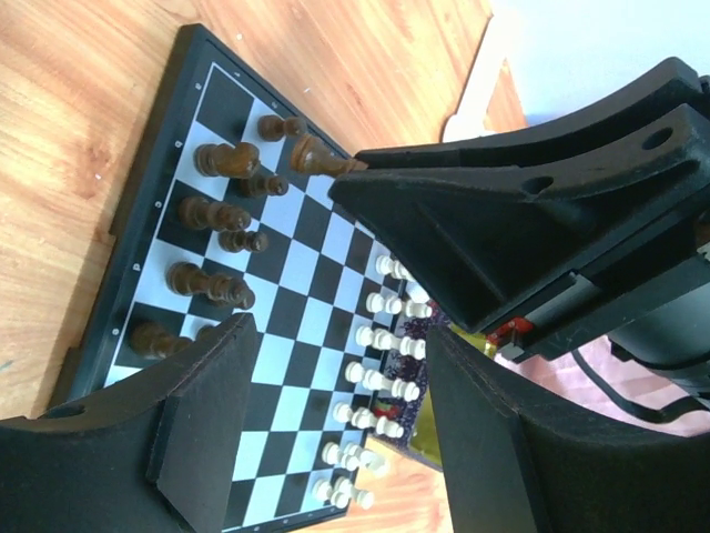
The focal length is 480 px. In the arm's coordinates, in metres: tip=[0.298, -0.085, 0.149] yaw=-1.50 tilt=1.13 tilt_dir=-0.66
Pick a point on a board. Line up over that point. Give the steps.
Board: at (311, 277)
Going straight down, the gripper lands at: (123, 286)
Error right in the picture: about 0.137 m
Error up in the picture: about -0.011 m
Picture right, in the arm's axes = (cos(yaw), sin(yaw)) = (cos(-1.50), sin(-1.50)) = (0.071, -0.997)
Picture up, in the arm's axes = (-sin(yaw), cos(yaw)) = (0.997, 0.071)
Move = error right * picture right + error up * picture up = 0.137 * (0.071, -0.997) + (-0.011) * (0.997, 0.071) = (-0.001, -0.137) m
Goal = tip + move = (0.298, -0.085) + (-0.001, -0.137) = (0.297, -0.222) m
Length of the move = sqrt((-0.001)^2 + (-0.137)^2) = 0.137 m
Lined up before the move (within 0.02 m)? 0.137 >= 0.02, so no
